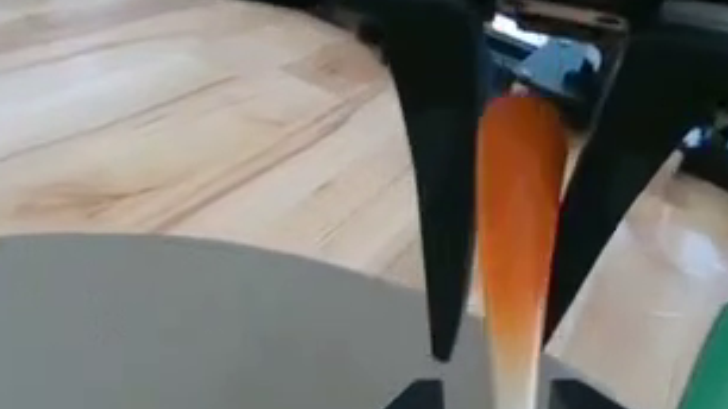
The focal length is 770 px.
point x=220, y=172 z distance from camera: 36 cm.
3D dist point x=343, y=217 to point x=220, y=172: 6 cm.
depth of point x=208, y=398: 24 cm.
camera range to point x=132, y=198: 32 cm.
